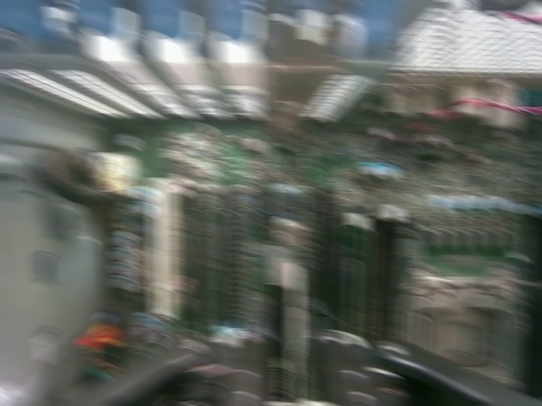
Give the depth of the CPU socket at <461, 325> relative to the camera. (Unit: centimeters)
22.4
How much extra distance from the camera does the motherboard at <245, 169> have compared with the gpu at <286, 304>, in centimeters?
9.8
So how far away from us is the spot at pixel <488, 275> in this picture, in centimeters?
22.3
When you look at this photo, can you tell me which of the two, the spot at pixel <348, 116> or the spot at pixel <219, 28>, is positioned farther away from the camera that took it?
spot at pixel <348, 116>
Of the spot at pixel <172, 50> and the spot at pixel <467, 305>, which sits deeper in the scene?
spot at pixel <467, 305>
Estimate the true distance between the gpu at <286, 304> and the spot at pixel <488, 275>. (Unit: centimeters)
17.6
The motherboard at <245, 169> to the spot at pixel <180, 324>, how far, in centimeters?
11.2
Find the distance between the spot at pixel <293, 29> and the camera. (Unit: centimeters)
10.3
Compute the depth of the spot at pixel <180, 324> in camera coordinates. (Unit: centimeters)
22.2
